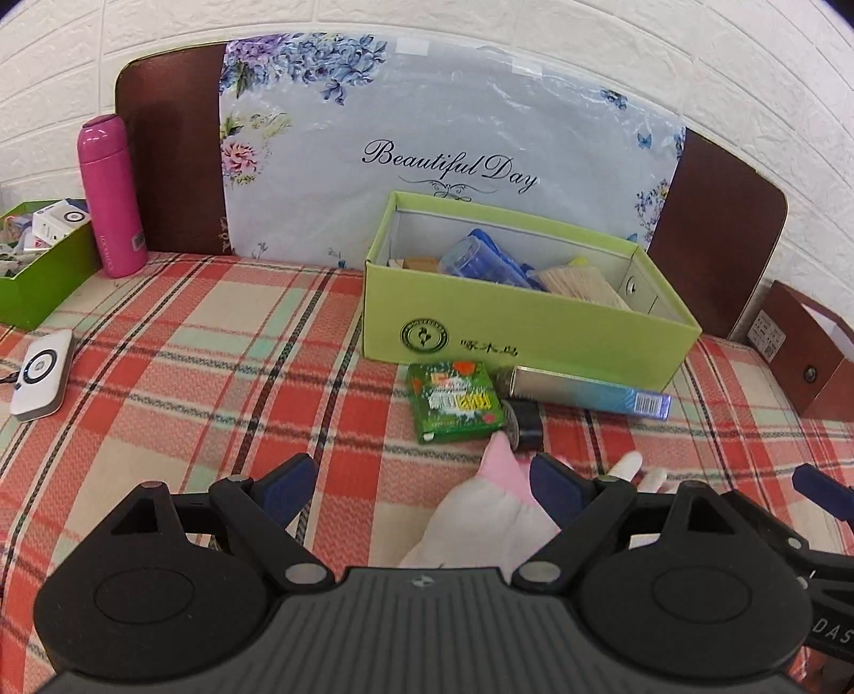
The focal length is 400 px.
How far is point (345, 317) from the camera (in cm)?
35.4
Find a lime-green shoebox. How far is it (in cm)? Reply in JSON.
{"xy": [419, 316], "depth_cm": 28.4}
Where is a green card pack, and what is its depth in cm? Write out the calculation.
Position in the image: (455, 401)
Edges: (412, 405), (496, 395)
Apparent size = sqrt((496 - 412)^2 + (405 - 395)^2) = 85 px
True size: about 6.2 cm
Depth = focal length * true size / apparent size = 400 * 6.2 / 85 = 29.2 cm
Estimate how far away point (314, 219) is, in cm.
39.5
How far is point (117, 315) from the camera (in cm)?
31.0
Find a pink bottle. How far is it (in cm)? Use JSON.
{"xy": [111, 215], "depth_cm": 32.1}
